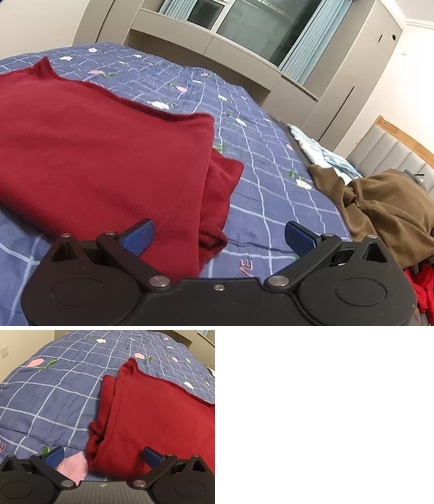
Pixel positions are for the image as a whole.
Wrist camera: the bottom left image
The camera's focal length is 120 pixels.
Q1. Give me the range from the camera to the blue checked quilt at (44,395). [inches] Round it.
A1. Approximately 8 in.

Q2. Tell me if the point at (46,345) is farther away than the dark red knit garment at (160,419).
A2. Yes.

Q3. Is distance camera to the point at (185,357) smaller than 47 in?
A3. Yes.

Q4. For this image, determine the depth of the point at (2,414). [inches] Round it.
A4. Approximately 6 in.

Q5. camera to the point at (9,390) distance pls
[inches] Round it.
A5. Approximately 7 in.

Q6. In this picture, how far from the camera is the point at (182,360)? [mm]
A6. Approximately 574 mm.

